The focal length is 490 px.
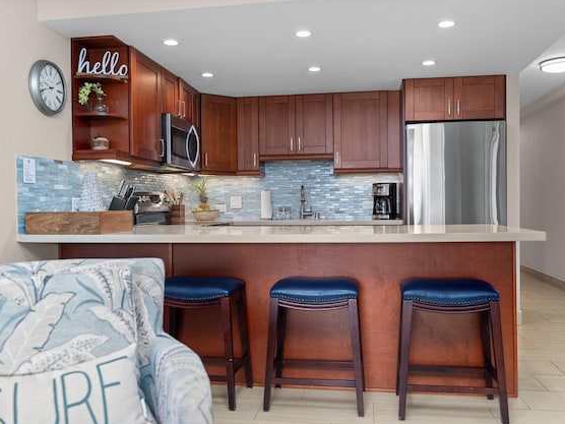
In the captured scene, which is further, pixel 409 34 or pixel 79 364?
pixel 409 34

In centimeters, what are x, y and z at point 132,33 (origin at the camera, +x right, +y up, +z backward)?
(-100, 119, -325)

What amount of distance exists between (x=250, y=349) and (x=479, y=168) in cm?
274

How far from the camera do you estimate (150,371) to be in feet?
5.11

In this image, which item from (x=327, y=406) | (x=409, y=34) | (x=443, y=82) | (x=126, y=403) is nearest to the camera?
(x=126, y=403)

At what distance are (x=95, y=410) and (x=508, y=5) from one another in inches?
117

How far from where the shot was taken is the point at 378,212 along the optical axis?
519 centimetres

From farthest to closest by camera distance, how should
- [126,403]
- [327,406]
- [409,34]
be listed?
1. [409,34]
2. [327,406]
3. [126,403]

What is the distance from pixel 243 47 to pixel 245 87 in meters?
1.28

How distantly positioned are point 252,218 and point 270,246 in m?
2.80

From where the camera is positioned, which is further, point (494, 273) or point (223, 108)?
point (223, 108)

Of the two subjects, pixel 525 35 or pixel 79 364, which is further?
pixel 525 35

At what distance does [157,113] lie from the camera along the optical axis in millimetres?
3971

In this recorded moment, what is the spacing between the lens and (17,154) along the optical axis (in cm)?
283

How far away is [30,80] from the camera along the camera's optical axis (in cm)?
292

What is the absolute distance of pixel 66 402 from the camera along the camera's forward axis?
1296mm

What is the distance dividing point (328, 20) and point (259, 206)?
9.31 ft

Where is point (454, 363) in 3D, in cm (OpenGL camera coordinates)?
(95, -84, -274)

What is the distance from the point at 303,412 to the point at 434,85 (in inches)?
127

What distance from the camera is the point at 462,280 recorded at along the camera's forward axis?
2636mm

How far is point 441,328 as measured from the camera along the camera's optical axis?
275 cm

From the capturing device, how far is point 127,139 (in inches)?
140

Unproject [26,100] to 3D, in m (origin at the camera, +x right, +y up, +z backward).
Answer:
(-1.52, 0.66, -2.90)
